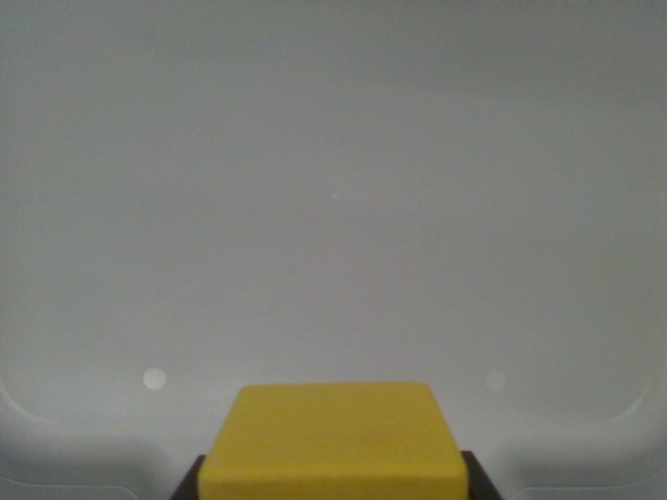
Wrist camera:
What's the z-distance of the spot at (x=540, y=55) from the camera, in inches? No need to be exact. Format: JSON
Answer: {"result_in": 17}
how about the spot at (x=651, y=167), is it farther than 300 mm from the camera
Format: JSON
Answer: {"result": true}
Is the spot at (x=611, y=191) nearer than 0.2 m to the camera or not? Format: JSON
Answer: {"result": false}
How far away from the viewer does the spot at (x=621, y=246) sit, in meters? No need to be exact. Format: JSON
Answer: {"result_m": 0.45}
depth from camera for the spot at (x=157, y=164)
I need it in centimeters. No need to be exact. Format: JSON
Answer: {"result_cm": 44}
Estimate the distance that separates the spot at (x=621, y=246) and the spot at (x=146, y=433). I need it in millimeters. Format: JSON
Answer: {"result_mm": 366}
